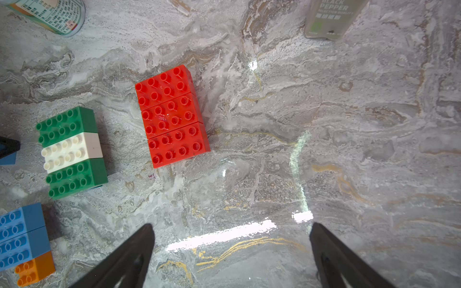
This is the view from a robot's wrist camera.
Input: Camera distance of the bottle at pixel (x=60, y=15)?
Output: 8.9 inches.
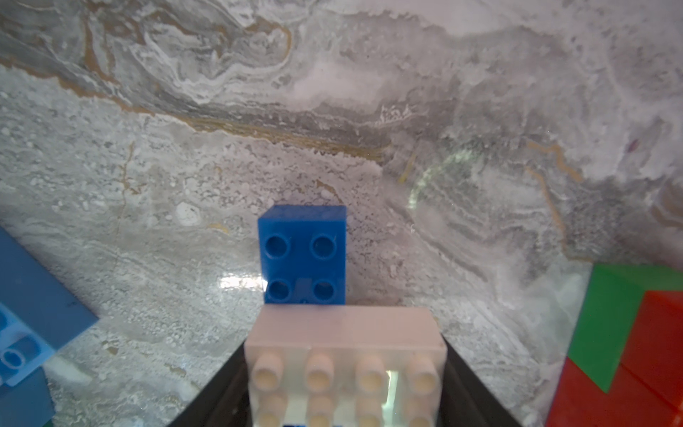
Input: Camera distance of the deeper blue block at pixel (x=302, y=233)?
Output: 3.4 inches.
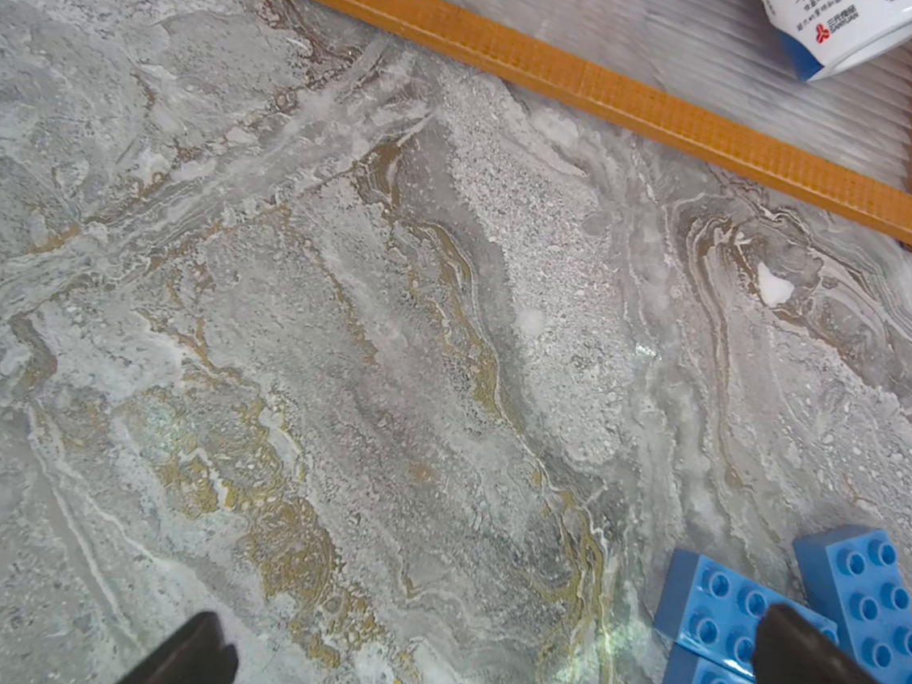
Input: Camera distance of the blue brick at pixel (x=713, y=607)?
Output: 8.1 inches.
